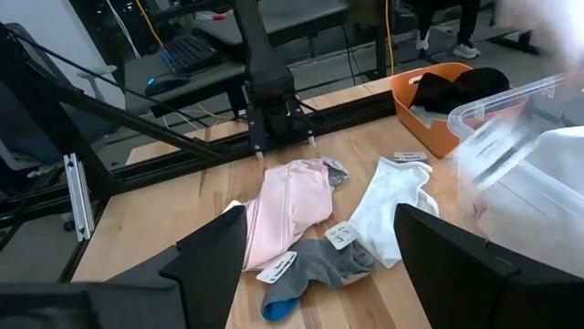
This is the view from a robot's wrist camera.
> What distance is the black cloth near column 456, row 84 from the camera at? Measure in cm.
48.6 cm.
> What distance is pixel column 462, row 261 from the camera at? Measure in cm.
7.0 cm.
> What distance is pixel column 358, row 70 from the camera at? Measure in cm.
289.5 cm.
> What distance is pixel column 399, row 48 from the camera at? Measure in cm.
314.1 cm.
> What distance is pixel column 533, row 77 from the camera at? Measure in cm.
222.4 cm.
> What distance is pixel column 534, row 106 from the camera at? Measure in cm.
32.9 cm.
